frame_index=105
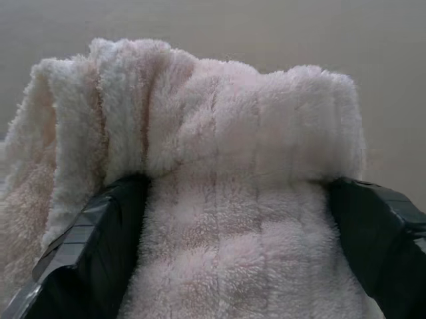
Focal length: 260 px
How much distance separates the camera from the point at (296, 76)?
84 mm, roughly.
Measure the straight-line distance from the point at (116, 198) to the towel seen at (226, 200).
About 33 mm, straight-line.
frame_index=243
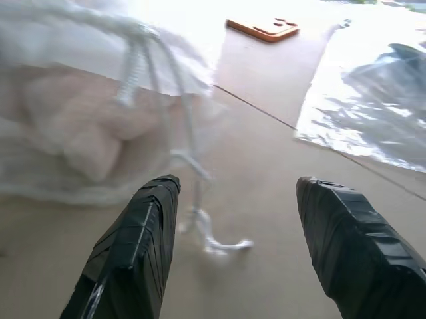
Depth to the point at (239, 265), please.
Approximately 136 mm.
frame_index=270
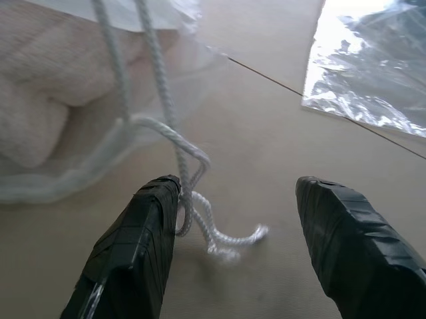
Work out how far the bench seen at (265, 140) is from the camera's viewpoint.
Depth: 150 mm.
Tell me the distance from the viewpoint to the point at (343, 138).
Depth: 158 mm.
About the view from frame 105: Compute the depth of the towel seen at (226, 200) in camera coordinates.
Maybe 83 mm.
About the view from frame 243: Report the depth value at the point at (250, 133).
Roughly 218 mm.
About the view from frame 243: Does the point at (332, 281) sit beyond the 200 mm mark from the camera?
No
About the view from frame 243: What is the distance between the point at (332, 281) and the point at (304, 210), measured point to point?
About 27 mm.
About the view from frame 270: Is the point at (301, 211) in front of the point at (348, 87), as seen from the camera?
Yes
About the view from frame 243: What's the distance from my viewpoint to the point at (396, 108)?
Approximately 237 mm.
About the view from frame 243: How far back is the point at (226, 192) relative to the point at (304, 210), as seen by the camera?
Estimated 78 mm.
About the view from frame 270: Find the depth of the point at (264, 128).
155 mm, roughly.
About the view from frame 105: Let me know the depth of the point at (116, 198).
Close to 73 mm.
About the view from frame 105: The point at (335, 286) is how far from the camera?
It's about 77 mm away.
